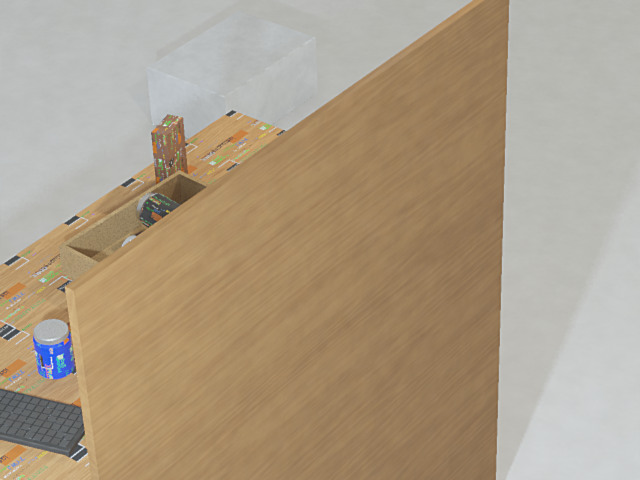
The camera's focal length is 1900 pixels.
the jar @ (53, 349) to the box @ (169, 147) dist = 2.3 feet
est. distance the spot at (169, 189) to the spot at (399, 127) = 2.4 feet
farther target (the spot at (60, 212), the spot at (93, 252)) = the spot at (60, 212)
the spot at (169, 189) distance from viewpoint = 14.3 feet
